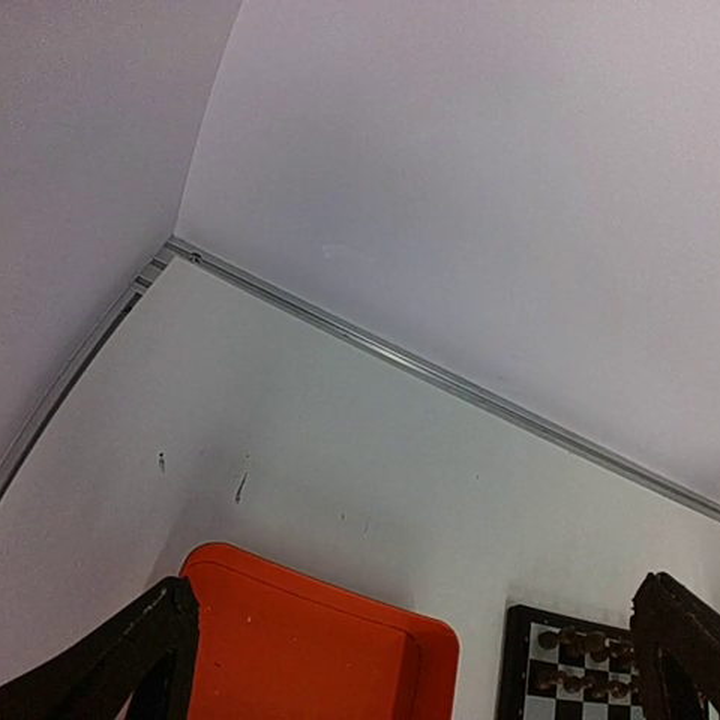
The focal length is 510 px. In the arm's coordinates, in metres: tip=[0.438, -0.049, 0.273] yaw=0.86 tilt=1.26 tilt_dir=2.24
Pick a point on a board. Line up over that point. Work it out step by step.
Board: pixel (543, 660)
Going straight down, the gripper lands at: (211, 683)
Gap right in the picture ≈ 0.258 m
Gap up in the picture ≈ 0.039 m
Picture right, in the arm's axes = (cos(yaw), sin(yaw)) = (cos(0.86), sin(0.86)) = (0.652, 0.758)
Picture up, in the arm's axes = (-sin(yaw), cos(yaw)) = (-0.758, 0.652)
Move = gap right × picture right + gap up × picture up = 0.258 × (0.652, 0.758) + 0.039 × (-0.758, 0.652) = (0.139, 0.221) m
New position = tip + move = (0.438, -0.049) + (0.139, 0.221) = (0.577, 0.172) m
Distance to move = √(0.139² + 0.221²) = 0.261 m
Lined up before moving (within 0.02 m)? 0.261 ≥ 0.02, so no
